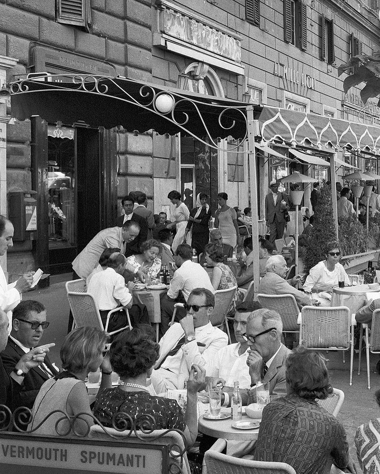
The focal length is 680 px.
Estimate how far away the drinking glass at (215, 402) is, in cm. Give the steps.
Opposite edges: (214, 388), (214, 417)
True size ≈ 16.4 cm
Apparent size = 417 - 388 = 29 px
Distance from the camera = focal length * true size / apparent size = 680 * 16.4 / 29 = 384.6 cm
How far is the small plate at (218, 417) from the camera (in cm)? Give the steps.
Opposite edges: (202, 417), (231, 415)
True size ≈ 16.2 cm
Apparent size = sqrt((231 - 202)^2 + (417 - 415)^2) = 29 px
Distance from the camera = focal length * true size / apparent size = 680 * 16.2 / 29 = 379.9 cm
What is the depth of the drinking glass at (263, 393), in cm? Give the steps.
Opposite edges: (262, 381), (263, 406)
True size ≈ 14.0 cm
Apparent size = sqrt((263 - 262)^2 + (406 - 381)^2) = 25 px
Distance from the camera = focal length * true size / apparent size = 680 * 14.0 / 25 = 380.8 cm
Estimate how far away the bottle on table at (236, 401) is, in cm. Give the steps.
Opposite edges: (236, 381), (236, 421)
True size ≈ 22.4 cm
Apparent size = 421 - 381 = 40 px
Distance from the camera = focal length * true size / apparent size = 680 * 22.4 / 40 = 380.8 cm
